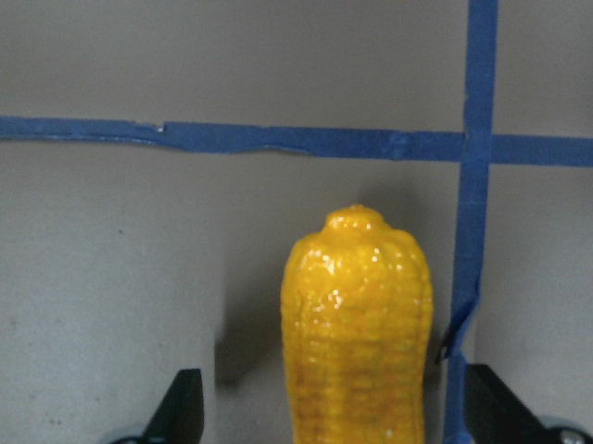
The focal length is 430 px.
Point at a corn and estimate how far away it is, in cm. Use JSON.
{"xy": [357, 323], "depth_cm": 11.4}
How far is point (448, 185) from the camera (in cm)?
14.6
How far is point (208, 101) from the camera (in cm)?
14.4
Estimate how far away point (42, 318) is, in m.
0.150
